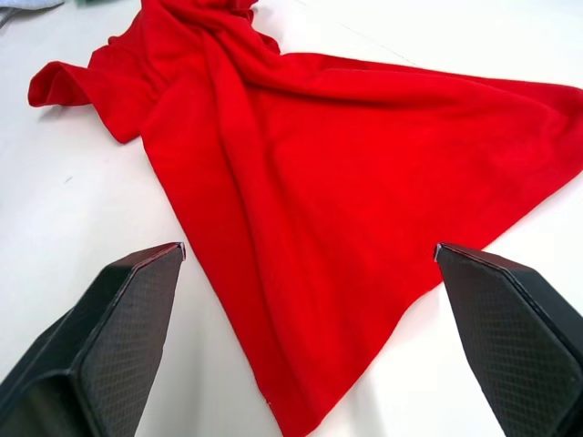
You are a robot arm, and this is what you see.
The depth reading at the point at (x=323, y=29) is 33 cm.
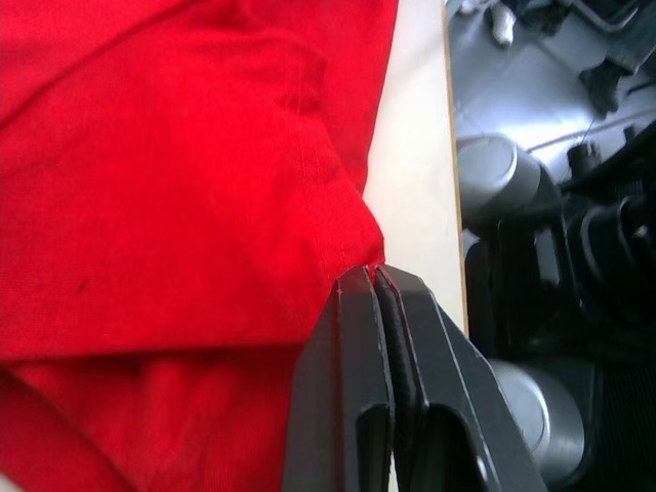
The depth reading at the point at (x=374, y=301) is 7 cm.
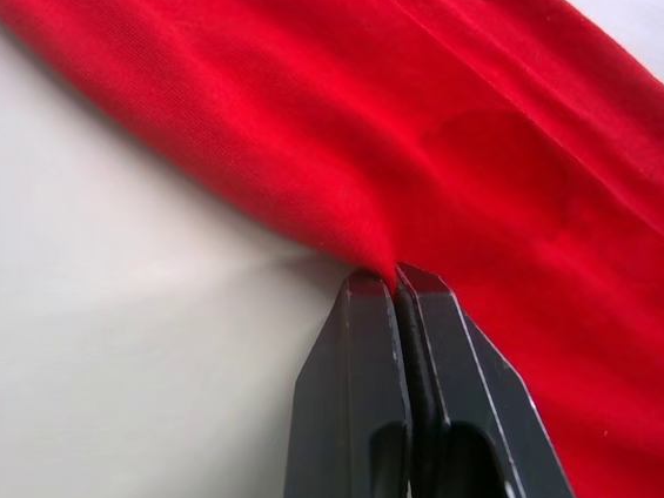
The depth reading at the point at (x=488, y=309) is 10 cm.
